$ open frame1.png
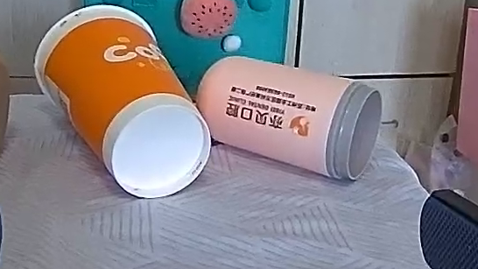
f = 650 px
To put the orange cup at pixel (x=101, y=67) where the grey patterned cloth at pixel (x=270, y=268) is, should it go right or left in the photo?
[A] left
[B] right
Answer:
B
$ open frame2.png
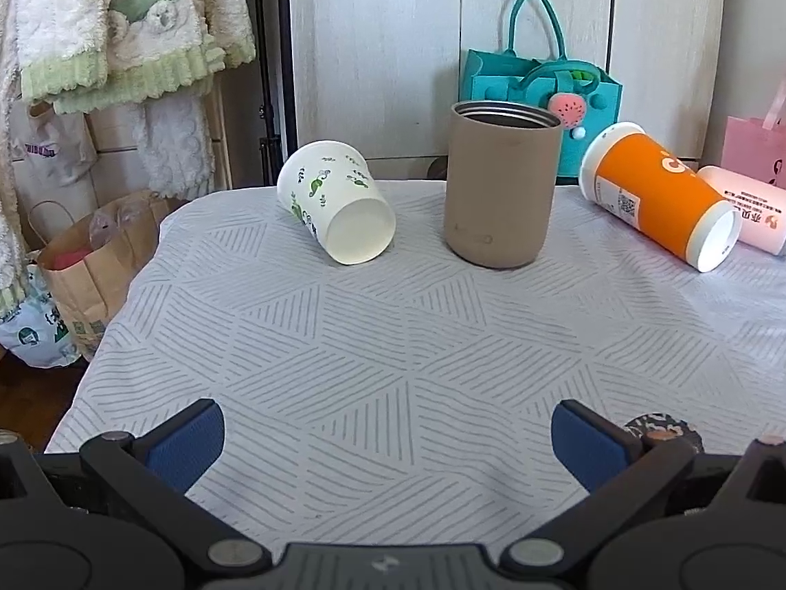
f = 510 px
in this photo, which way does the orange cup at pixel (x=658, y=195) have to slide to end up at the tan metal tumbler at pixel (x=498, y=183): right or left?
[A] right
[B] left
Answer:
B
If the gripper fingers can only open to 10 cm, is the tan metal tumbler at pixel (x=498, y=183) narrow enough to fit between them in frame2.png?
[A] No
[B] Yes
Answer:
B
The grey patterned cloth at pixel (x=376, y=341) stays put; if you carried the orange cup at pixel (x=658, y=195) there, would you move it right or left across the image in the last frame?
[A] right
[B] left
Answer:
B
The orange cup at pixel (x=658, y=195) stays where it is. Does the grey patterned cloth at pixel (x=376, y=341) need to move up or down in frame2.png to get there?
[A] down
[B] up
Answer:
B
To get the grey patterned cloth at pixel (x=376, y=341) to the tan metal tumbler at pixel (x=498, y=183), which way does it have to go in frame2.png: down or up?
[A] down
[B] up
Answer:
B
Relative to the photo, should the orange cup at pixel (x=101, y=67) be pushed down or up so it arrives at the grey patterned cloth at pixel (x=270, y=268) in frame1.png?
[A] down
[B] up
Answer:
A
